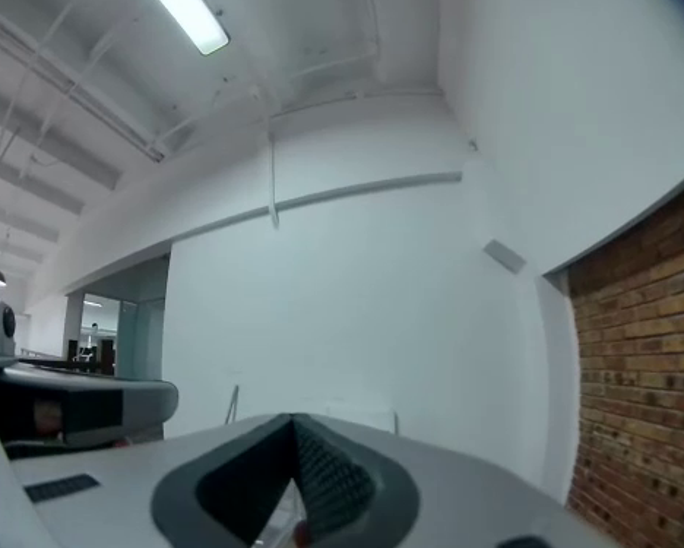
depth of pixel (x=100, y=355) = 1.31 meters.
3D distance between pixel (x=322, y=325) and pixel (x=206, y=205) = 1.29 meters.
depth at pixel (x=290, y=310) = 1.19 meters.
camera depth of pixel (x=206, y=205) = 1.49 meters.
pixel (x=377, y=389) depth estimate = 1.00 meters.
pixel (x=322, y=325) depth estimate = 1.14 meters.
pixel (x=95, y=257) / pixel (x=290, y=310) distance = 2.69 meters.
